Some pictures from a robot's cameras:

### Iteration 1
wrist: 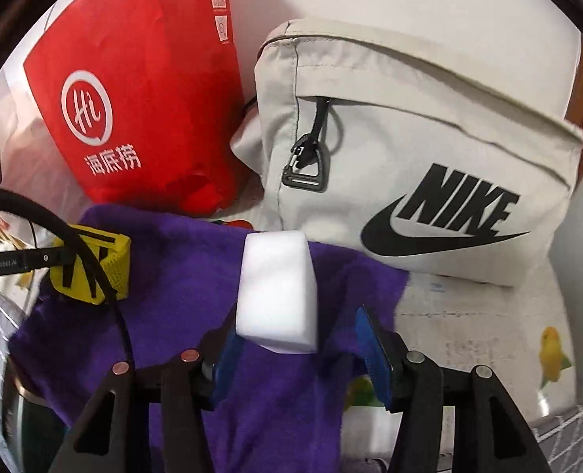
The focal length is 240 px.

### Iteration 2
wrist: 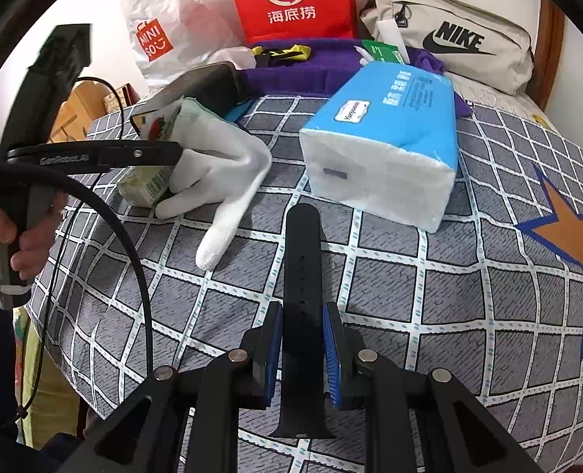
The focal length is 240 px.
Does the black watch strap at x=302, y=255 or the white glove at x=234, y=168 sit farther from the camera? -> Probably the white glove.
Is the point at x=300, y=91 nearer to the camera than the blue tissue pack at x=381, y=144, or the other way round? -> Should be the blue tissue pack at x=381, y=144.
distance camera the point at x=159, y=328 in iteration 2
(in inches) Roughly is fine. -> I'd estimate 5 inches.
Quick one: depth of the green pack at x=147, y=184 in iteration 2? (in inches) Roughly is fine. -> It's about 7 inches away.
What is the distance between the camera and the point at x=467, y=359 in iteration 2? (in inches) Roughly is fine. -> 3 inches.
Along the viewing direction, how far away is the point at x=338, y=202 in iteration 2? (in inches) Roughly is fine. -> Close to 6 inches.
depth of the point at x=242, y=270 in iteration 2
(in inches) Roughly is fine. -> That's 6 inches.
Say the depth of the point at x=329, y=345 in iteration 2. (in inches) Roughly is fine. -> Close to 4 inches.
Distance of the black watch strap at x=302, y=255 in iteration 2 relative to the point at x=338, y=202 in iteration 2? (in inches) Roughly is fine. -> 2 inches or so.
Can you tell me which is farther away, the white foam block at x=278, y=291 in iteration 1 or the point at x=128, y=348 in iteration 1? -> The point at x=128, y=348 in iteration 1, it's more distant.
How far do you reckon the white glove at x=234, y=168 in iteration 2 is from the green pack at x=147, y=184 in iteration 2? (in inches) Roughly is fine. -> Roughly 3 inches.
